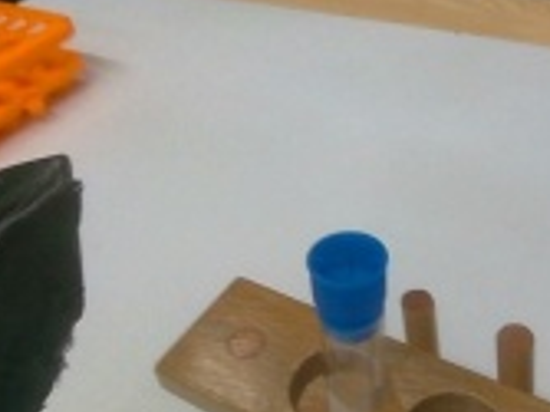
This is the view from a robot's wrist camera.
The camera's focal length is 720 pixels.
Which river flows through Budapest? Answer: The Danube flows through Budapest.
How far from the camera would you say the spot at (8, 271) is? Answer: It's 7.4 cm away.
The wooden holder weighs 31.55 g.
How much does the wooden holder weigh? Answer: 31.55 g
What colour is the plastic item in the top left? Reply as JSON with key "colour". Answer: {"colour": "orange"}
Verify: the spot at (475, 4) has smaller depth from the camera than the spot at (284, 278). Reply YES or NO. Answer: NO
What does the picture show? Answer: A blue-capped tube stands in a wooden rack on a white surface, with an orange plastic item and a dark object at the left.
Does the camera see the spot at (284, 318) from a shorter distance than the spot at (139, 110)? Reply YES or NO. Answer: YES
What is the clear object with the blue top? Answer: A capped test tube
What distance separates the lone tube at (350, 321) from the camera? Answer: Its depth is about 14.4 cm.
